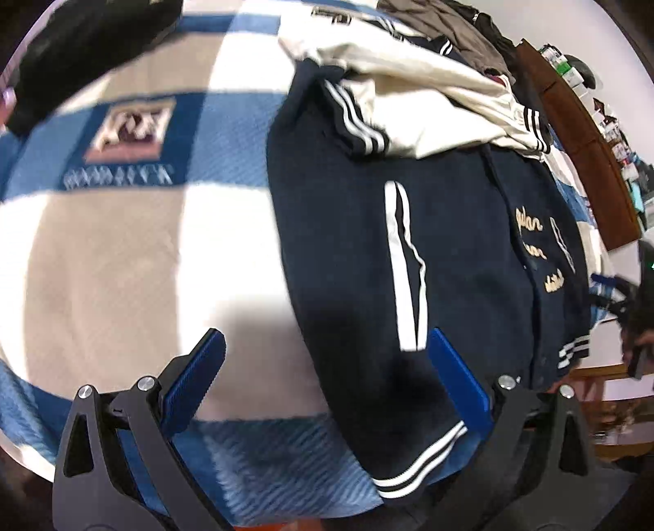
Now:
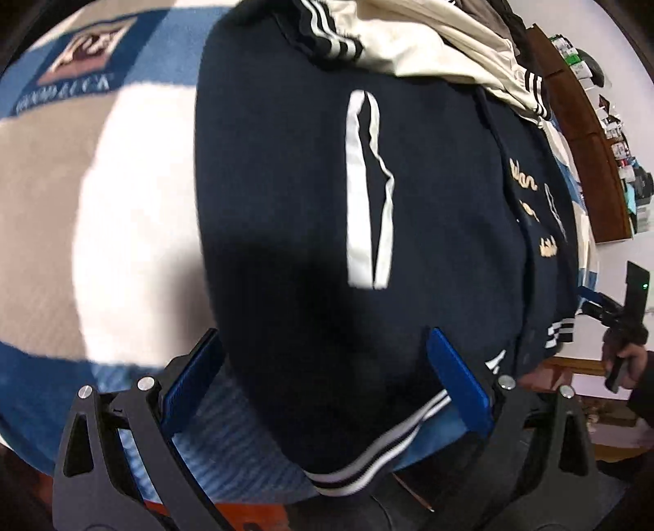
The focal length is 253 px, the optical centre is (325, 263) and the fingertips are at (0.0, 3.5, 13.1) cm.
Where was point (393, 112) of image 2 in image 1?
[417, 194]
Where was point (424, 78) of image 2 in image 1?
[439, 154]
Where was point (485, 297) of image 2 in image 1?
[498, 340]
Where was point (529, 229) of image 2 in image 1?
[535, 273]
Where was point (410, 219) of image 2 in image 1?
[438, 294]
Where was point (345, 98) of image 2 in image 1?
[381, 192]
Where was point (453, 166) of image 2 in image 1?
[467, 238]
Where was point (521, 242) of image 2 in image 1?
[528, 286]
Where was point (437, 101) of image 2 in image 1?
[451, 171]
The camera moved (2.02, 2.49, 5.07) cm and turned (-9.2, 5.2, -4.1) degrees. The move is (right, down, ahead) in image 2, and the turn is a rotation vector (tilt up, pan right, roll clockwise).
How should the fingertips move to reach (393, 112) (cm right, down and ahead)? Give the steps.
In image 1: (417, 194)
Lens distortion: too large to triangulate
Estimated depth ~ 16.1 cm
Right of the camera ~ 5.2 cm
Down from the camera ~ -11.4 cm
Offset = (right, down, depth) - fingertips = (5.2, -11.4, 16.1) - (0.0, 3.5, 13.1) = (5.2, -14.9, 3.0) cm
Between the fingers? no
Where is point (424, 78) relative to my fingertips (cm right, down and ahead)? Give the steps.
In image 1: (439, 154)
Lens distortion: too large to triangulate
Estimated depth ~ 18.4 cm
Right of the camera ~ 9.9 cm
Down from the camera ~ -18.3 cm
Offset = (right, down, depth) - fingertips = (9.9, -18.3, 18.4) - (0.0, 3.5, 13.1) = (9.9, -21.8, 5.3) cm
Between the fingers? no
